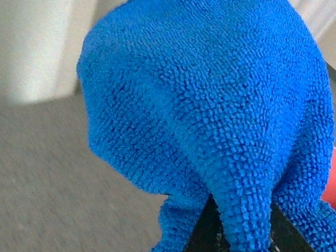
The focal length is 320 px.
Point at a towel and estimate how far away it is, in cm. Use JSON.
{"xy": [206, 94], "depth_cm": 9.3}
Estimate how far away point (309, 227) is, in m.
0.10
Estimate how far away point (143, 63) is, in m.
0.11
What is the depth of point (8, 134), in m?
0.42
